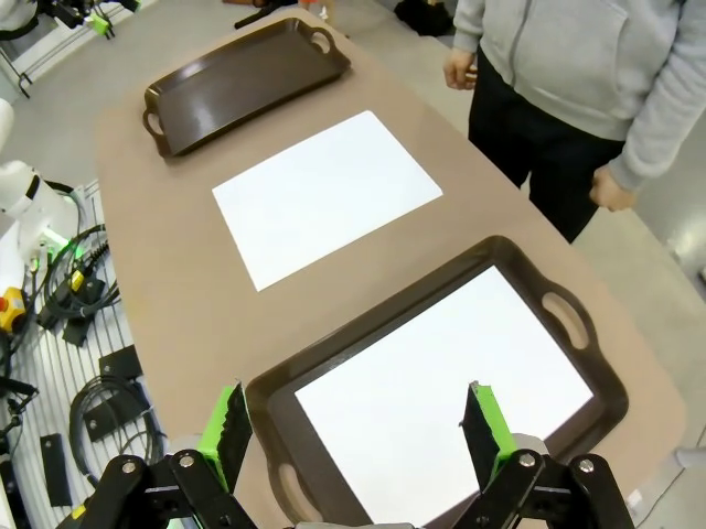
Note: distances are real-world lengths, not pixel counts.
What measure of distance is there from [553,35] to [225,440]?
0.656 m

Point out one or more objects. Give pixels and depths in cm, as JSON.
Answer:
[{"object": "sheet", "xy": [325, 193], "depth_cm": 58.1}]

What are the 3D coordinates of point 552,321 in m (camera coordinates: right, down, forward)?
(0.248, 0.061, 0.455)

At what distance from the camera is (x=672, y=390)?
1.308 ft

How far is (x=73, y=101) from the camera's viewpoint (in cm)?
231.3

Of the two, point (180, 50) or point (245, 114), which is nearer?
point (245, 114)

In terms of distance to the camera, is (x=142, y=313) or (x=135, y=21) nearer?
(x=142, y=313)

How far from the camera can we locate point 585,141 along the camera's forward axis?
0.615 meters

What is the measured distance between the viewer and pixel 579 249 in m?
1.479

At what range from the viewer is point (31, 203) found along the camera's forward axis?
63.9 centimetres

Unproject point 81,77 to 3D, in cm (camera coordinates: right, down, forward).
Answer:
(-227.8, -162.3, 246.5)

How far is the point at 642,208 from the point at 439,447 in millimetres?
1757

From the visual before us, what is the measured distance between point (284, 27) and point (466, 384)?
83.5 centimetres

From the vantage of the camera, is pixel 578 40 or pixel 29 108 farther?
pixel 29 108

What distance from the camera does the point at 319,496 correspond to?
40.0 cm

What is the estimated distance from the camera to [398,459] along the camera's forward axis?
1.348 feet

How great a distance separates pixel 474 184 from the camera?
1.840ft

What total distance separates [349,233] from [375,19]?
7.904ft
